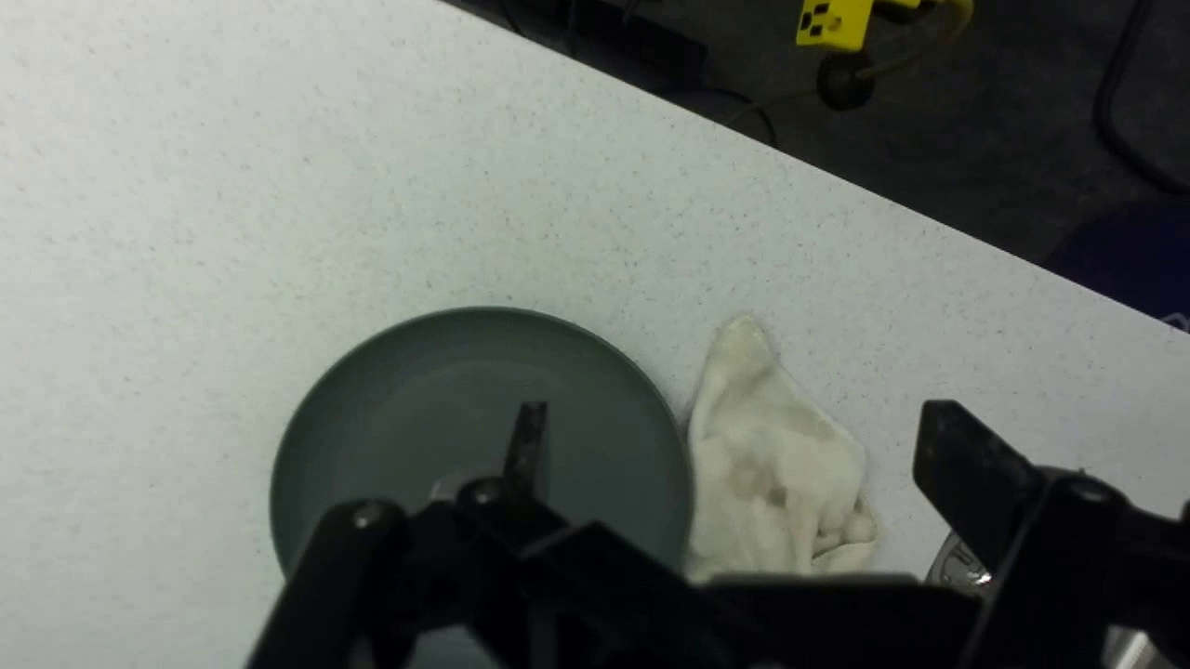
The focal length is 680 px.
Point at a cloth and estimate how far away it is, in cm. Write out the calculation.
Location: (783, 512)
Endpoints: (690, 449), (863, 449)
Size in the image = 863 − 690 = 173 px
Actual size ≈ 11.3 cm
Depth = focal length × actual size / size in the image = 680 × 11.3 / 173 = 44.4 cm
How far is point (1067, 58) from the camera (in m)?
1.31
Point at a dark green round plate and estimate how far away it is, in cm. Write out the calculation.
Location: (406, 414)
Endpoints: (282, 441), (680, 438)
Size in the image = √((680 − 282)² + (441 − 438)²) = 398 px
Actual size ≈ 23.5 cm
Depth = focal length × actual size / size in the image = 680 × 23.5 / 398 = 40.2 cm
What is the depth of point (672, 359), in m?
0.44
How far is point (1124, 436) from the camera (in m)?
0.49
